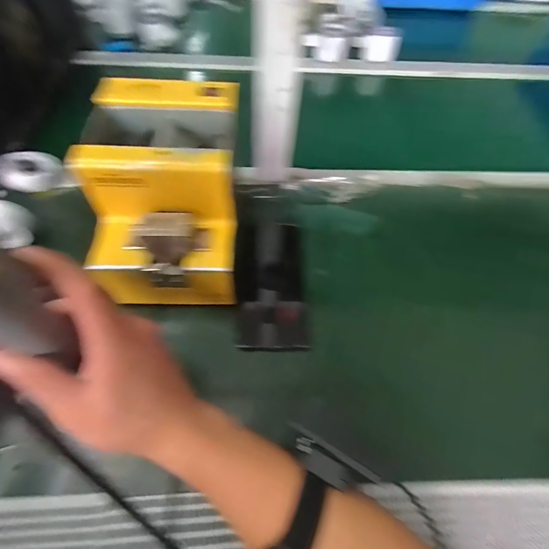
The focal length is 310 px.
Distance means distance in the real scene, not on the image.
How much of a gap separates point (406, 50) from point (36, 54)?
964 mm

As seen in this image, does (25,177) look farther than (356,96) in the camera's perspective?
No

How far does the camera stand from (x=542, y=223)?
0.447 m

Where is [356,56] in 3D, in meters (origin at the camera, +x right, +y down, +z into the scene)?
(0.170, -0.451, 0.649)

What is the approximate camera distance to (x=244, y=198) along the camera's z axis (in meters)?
0.531

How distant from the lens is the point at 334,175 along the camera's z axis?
17.49 inches

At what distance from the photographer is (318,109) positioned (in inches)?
26.18

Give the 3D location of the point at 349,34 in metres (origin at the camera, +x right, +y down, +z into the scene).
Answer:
(0.150, -0.481, 0.626)

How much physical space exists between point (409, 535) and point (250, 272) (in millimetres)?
471

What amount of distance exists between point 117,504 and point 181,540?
0.195 ft

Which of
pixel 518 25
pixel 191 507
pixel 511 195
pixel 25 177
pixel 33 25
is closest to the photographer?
pixel 191 507

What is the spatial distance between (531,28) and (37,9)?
114.0 centimetres

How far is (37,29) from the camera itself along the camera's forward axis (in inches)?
20.51

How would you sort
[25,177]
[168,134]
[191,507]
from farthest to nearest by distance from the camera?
[25,177], [168,134], [191,507]

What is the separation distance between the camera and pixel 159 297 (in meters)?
0.328

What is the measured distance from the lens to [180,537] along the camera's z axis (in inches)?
9.44

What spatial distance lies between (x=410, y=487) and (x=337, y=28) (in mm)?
743

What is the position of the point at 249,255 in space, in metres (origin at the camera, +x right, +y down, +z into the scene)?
(-0.047, -0.036, 0.585)

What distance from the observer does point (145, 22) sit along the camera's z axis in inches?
25.62

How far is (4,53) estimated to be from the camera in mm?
463

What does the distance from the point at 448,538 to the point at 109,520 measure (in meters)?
0.271

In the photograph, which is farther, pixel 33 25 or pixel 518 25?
pixel 518 25

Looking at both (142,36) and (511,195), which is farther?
(142,36)
